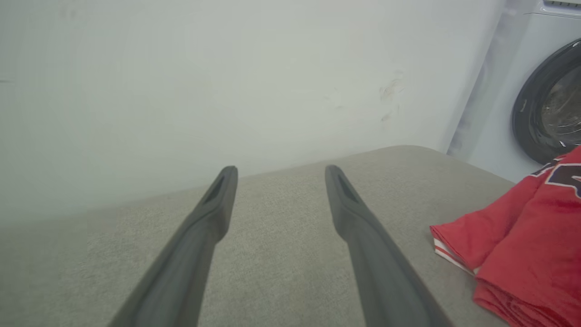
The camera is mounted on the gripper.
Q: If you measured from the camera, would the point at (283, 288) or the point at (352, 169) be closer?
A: the point at (283, 288)
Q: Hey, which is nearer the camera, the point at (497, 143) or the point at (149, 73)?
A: the point at (149, 73)
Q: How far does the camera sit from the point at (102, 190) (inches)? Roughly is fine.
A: 17 inches
